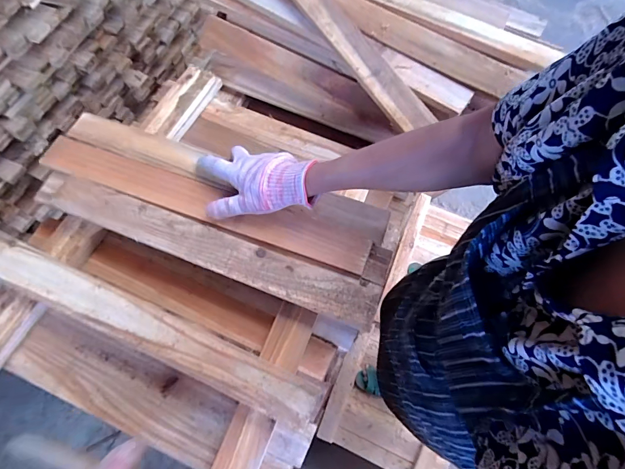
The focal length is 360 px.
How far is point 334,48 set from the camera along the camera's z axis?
0.62 m

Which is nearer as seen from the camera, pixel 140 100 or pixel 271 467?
pixel 271 467

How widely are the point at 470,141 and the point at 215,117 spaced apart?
441mm

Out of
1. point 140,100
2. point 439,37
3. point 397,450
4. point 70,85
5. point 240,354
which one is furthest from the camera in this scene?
point 397,450

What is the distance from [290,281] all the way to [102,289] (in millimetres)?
243

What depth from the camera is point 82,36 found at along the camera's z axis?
81.5cm

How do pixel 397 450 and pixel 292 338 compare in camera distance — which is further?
pixel 397 450

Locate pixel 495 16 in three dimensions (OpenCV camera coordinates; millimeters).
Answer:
(328, -391, 645)

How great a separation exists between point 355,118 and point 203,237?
343mm

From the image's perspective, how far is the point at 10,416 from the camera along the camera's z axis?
152.4cm

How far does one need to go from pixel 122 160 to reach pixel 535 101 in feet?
1.75

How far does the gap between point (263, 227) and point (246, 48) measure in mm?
372

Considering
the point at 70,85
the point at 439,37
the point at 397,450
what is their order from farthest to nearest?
the point at 397,450
the point at 70,85
the point at 439,37

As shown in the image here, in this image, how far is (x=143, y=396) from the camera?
476mm

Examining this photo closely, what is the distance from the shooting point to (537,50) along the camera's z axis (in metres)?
0.58

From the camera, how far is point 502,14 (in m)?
0.65

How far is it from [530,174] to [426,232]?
119.2 cm

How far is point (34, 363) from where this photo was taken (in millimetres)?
489

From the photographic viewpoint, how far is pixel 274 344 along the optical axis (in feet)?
1.56

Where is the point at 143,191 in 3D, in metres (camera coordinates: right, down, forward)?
(-0.245, -0.062, 0.525)

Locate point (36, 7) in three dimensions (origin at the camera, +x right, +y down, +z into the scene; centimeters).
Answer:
(-54.6, -44.9, 72.5)

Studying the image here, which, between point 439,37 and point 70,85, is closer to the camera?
point 439,37

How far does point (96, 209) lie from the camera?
51.1cm
